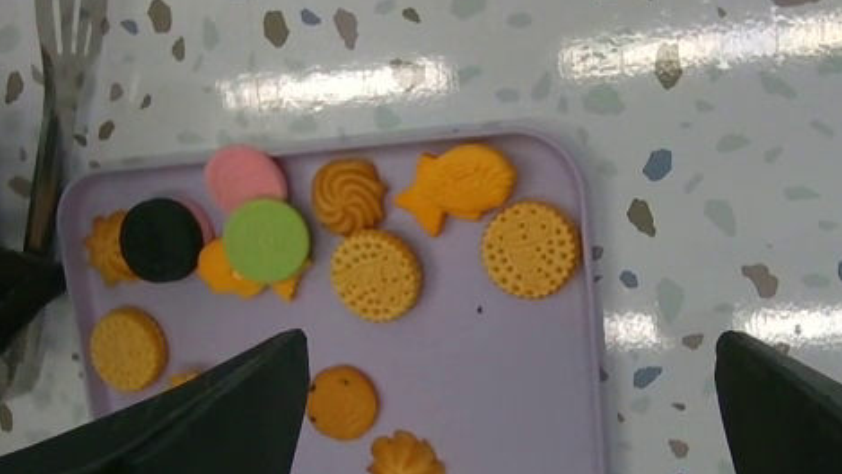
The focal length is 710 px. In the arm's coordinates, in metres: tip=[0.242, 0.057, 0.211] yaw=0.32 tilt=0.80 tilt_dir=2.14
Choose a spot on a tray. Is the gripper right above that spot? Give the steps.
Tray: at (503, 413)
Spot straight below the gripper: (615, 254)
Gap right in the picture ≈ -0.056 m
Gap up in the picture ≈ -0.084 m
Picture right, in the arm's axes = (cos(yaw), sin(yaw)) = (cos(0.32), sin(0.32)) = (0.949, 0.315)
Picture up, in the arm's axes = (-sin(yaw), cos(yaw)) = (-0.315, 0.949)
Move = gap right × picture right + gap up × picture up = -0.056 × (0.949, 0.315) + (-0.084) × (-0.315, 0.949) = (-0.027, -0.097) m
New position = tip + move = (0.242, 0.057) + (-0.027, -0.097) = (0.215, -0.040) m
Distance to move = √((-0.027)² + (-0.097)²) = 0.101 m
Lined up (within 0.02 m)? 0.101 ≥ 0.02, so no
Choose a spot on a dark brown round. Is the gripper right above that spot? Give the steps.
Dark brown round: at (162, 237)
Spot straight below the gripper: (615, 254)
Gap right in the picture ≈ -0.239 m
Gap up in the picture ≈ 0.007 m
Picture right, in the arm's axes = (cos(yaw), sin(yaw)) = (cos(0.32), sin(0.32)) = (0.949, 0.315)
Picture up, in the arm's axes = (-sin(yaw), cos(yaw)) = (-0.315, 0.949)
Move = gap right × picture right + gap up × picture up = -0.239 × (0.949, 0.315) + 0.007 × (-0.315, 0.949) = (-0.229, -0.069) m
New position = tip + move = (0.242, 0.057) + (-0.229, -0.069) = (0.013, -0.012) m
Distance to move = √((-0.229)² + (-0.069)²) = 0.239 m
Lined up (within 0.02 m)? 0.239 ≥ 0.02, so no
